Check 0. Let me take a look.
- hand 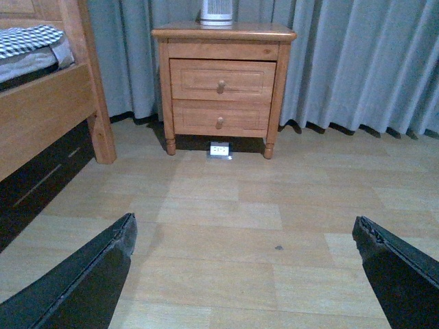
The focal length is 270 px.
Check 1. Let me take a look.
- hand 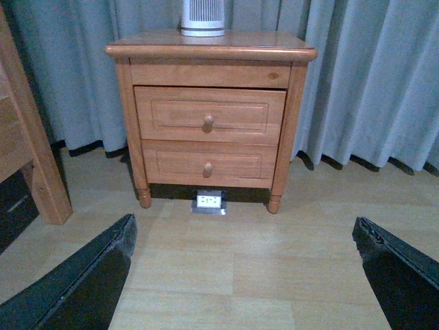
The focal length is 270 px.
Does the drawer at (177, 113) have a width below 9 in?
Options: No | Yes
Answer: Yes
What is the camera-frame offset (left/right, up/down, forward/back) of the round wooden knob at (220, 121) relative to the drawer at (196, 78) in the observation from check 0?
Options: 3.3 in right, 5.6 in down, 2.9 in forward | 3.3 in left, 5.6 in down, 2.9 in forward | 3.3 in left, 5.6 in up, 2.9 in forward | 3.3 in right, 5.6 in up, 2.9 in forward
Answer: 3.3 in right, 5.6 in down, 2.9 in forward
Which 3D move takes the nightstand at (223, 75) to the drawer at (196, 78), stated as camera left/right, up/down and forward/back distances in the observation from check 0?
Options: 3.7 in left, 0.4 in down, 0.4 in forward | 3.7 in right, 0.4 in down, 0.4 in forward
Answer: 3.7 in left, 0.4 in down, 0.4 in forward
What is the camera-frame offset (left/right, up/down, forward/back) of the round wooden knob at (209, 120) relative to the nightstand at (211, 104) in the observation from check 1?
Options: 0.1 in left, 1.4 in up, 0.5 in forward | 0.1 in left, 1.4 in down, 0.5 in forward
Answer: 0.1 in left, 1.4 in down, 0.5 in forward
